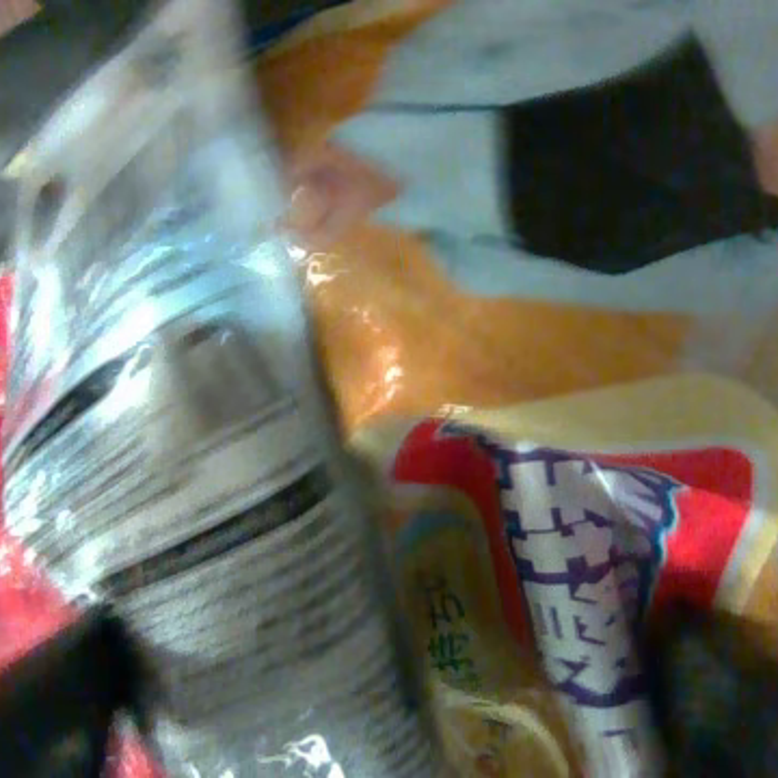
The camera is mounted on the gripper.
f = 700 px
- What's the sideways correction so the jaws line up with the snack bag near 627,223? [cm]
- 2.5 centimeters right.
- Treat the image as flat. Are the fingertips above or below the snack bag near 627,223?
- Below.
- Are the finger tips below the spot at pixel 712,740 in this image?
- No.
